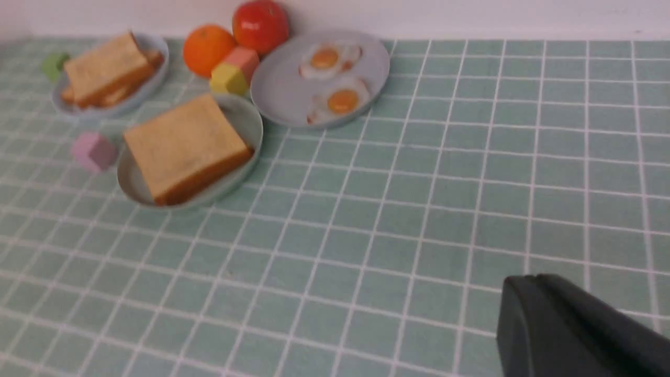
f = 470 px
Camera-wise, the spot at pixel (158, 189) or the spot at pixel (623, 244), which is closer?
the spot at pixel (623, 244)

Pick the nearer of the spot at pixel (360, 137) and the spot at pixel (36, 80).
the spot at pixel (360, 137)

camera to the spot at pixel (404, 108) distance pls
58.0 cm

